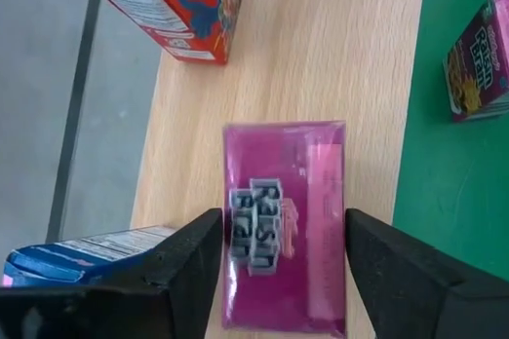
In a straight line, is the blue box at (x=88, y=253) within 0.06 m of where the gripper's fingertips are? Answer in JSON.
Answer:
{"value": false}
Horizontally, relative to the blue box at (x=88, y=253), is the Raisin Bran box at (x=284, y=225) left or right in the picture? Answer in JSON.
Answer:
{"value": "right"}
